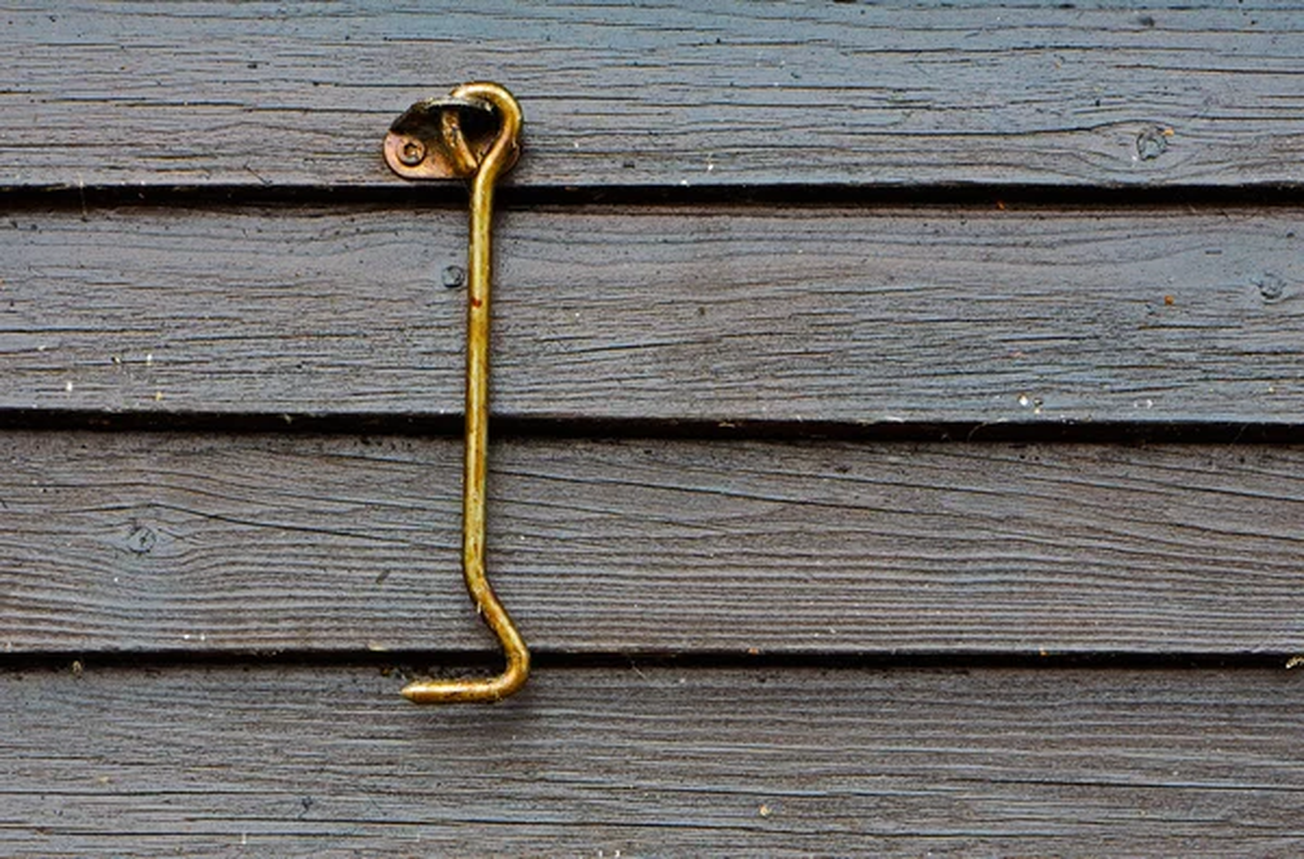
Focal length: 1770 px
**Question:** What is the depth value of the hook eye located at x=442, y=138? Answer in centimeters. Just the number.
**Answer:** 56.2

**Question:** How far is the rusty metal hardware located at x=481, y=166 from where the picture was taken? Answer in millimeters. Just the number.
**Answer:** 558

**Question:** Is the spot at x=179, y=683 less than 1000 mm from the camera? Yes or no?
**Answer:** Yes.

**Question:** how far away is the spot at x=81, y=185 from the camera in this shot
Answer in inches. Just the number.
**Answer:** 22.5

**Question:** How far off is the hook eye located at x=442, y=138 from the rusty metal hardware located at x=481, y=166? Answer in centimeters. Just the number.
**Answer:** 1.7

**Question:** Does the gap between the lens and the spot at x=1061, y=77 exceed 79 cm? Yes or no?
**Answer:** No.

